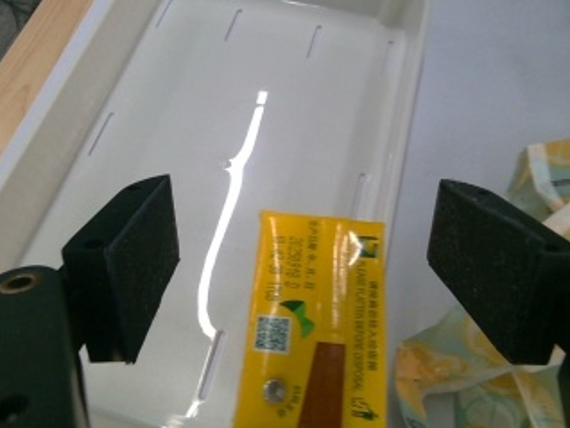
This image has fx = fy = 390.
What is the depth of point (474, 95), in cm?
27.0
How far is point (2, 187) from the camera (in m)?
0.207
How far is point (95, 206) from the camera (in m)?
0.239
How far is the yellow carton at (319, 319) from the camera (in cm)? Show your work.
Actual size ≈ 3.8 cm
Edge pixels: (250, 319), (382, 319)
Apparent size = 382 - 250 = 132 px
Depth = focal length × actual size / apparent size = 390 × 3.8 / 132 = 11.2 cm
